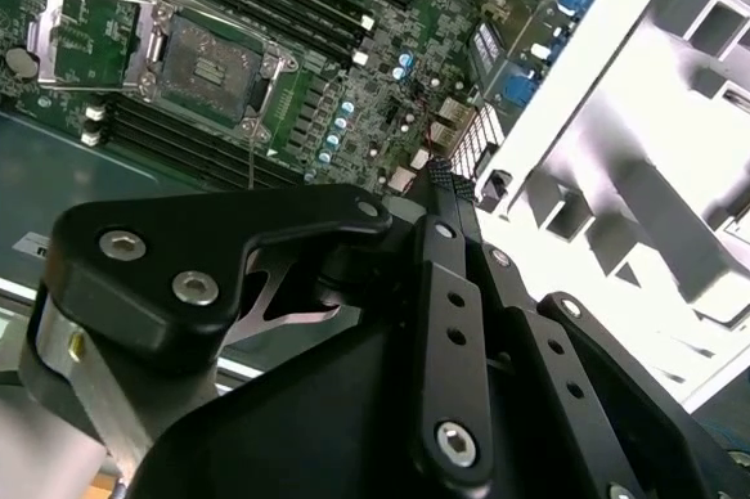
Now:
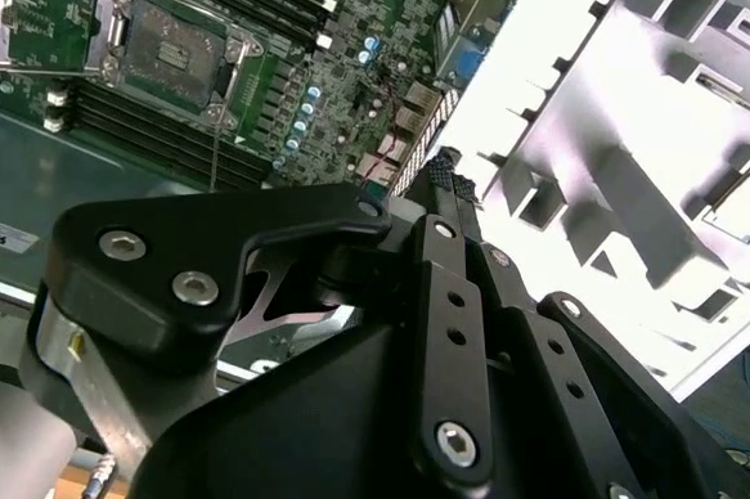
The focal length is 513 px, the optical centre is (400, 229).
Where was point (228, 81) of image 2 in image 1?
[263, 96]
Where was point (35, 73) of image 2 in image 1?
[76, 90]
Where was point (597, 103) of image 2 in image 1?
[624, 117]
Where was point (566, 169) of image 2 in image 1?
[591, 181]
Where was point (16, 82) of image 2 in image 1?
[54, 97]
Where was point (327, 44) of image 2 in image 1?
[363, 61]
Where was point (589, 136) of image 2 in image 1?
[614, 150]
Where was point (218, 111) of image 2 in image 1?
[252, 125]
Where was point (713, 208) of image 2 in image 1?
[736, 220]
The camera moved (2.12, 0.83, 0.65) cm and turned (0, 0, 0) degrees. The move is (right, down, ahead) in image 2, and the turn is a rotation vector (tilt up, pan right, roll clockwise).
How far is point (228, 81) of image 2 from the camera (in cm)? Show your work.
Same point in image 1: (263, 96)
Lens distortion: small
Without the rotation = (263, 96) rotated by (0, 0, 0) degrees = (263, 96)
Parallax in x = 263 - 228 = 35 px
Pixels from centre = 263 - 400 = -137 px
Depth = (focal length * move right - pixels from centre * move ahead) / parallax = (513 * 2.12 - (-137) * 0.65) / 35 = (1087.56 - (-89.05)) / 35 = 1176.61 / 35 = 33.6 cm
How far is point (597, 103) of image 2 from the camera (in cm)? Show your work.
Same point in image 1: (624, 117)
Lens distortion: small
Without the rotation = (624, 117) rotated by (0, 0, 0) degrees = (624, 117)
Parallax in x = 624 - 597 = 27 px
Pixels from centre = 624 - 400 = 224 px
Depth = (focal length * move right - pixels from centre * move ahead) / parallax = (513 * 2.12 - 224 * 0.65) / 27 = (1087.56 - 145.6) / 27 = 941.96 / 27 = 34.9 cm
